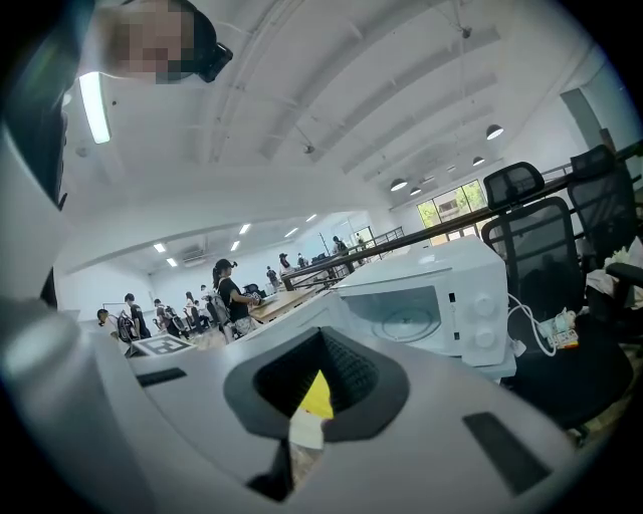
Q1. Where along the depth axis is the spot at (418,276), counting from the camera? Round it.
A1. 0.3 m

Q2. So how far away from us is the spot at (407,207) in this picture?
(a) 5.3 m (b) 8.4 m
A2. a

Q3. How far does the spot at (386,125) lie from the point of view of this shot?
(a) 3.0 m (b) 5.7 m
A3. a

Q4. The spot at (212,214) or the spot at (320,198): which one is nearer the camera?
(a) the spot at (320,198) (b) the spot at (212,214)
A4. b

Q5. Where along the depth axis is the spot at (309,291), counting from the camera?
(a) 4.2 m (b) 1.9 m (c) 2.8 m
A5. b

